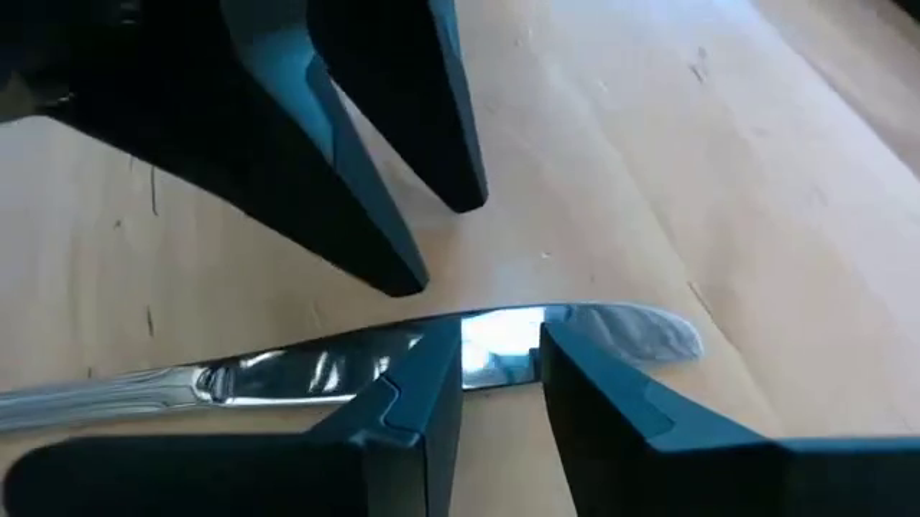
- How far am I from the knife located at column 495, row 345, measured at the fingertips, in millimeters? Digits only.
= 10
